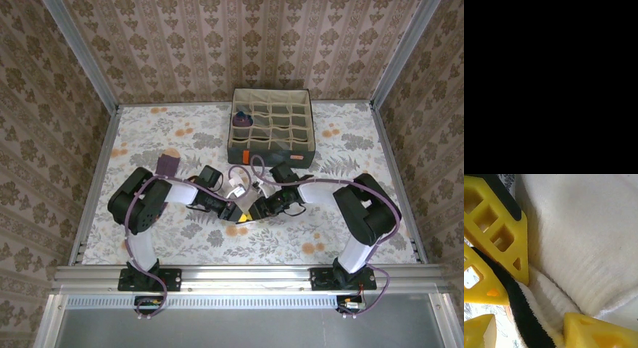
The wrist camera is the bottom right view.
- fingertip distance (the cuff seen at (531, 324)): 0.009 meters.
